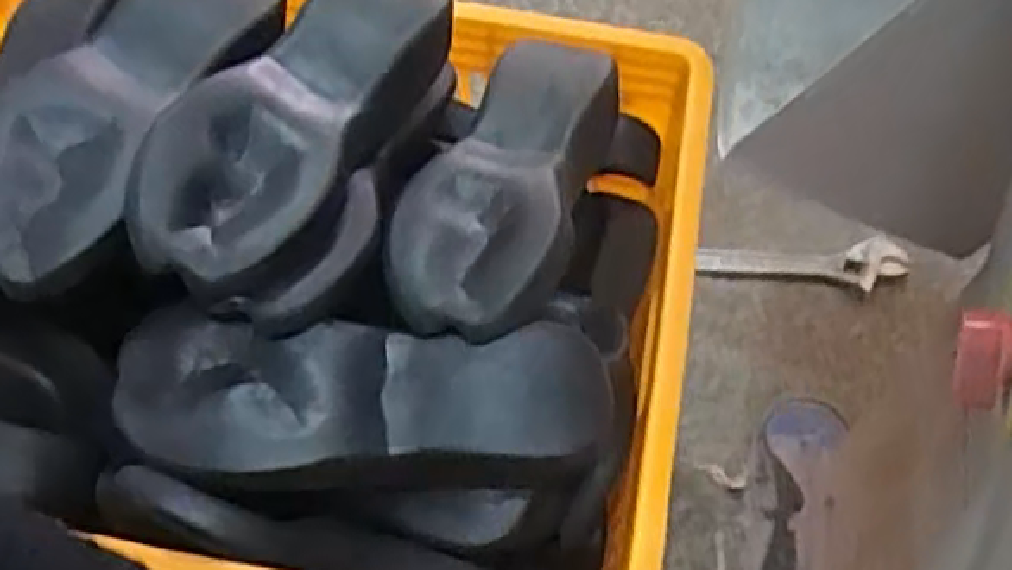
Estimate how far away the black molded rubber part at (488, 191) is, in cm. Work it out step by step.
Edge pixels: (542, 41), (440, 333)
True span ≈ 20.6 cm
Span in pixels = √((542 - 440)² + (333 - 41)²) = 309 px
Focal length ≈ 1060 px
Depth = focal length × true span / span in pixels = 1060 × 20.6 / 309 = 70.7 cm
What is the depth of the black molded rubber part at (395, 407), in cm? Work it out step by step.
Edge pixels: (116, 391), (614, 417)
True span ≈ 29.1 cm
Span in pixels = √((614 - 116)² + (417 - 391)²) = 499 px
Depth = focal length × true span / span in pixels = 1060 × 29.1 / 499 = 61.8 cm
